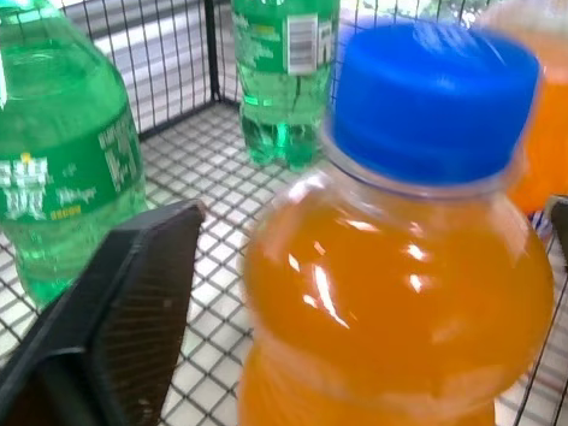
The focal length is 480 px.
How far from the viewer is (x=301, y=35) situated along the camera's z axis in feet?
0.88

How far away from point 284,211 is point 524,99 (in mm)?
43

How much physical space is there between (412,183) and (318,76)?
0.782ft

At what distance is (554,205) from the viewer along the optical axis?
0.303 feet

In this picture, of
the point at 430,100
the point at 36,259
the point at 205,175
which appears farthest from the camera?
the point at 205,175

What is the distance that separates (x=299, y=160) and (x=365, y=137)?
0.852 ft

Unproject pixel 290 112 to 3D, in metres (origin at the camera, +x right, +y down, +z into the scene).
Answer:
(0.004, -0.063, 0.296)

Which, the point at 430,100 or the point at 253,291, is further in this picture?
the point at 253,291

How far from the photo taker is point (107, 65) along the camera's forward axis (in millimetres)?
178

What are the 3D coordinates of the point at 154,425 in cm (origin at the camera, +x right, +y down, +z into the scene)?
(-2.0, 3.3, 7.5)

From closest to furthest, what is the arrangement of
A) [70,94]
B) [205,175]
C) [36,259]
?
[70,94]
[36,259]
[205,175]

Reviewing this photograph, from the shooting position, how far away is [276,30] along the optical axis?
260 millimetres

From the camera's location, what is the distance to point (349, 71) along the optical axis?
64mm

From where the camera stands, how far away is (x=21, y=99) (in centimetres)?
15.4

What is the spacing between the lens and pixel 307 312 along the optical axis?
7.8 cm

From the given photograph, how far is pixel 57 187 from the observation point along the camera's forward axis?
0.17m

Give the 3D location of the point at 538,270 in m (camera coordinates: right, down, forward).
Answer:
(0.044, 0.010, 0.081)

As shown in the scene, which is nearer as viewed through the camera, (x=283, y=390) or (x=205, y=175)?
(x=283, y=390)

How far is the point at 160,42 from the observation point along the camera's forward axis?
448 millimetres

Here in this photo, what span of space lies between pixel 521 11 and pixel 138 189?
0.16 m

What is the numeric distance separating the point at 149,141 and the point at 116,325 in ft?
1.00

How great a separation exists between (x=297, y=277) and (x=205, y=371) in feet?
0.49

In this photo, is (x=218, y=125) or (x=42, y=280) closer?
(x=42, y=280)
